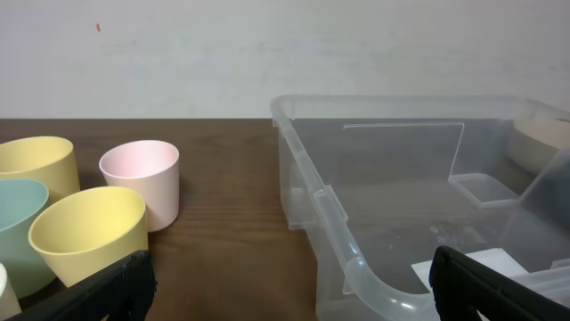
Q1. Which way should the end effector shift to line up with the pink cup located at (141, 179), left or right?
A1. left

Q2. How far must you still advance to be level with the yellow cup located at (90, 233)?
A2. around 135 millimetres

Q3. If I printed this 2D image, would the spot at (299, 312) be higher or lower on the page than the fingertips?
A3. lower

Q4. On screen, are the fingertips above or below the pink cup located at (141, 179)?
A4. below

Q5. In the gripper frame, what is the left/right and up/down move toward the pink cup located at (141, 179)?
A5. left: 140 millimetres, then down: 66 millimetres

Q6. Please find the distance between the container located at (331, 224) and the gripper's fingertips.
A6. around 80 millimetres

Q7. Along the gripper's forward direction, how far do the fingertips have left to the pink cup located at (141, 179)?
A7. around 170 millimetres

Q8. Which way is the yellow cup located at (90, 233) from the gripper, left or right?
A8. left

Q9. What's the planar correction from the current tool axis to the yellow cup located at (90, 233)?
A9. left: 180 millimetres, then down: 102 millimetres

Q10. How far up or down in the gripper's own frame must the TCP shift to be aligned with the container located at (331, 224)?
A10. down: 36 millimetres

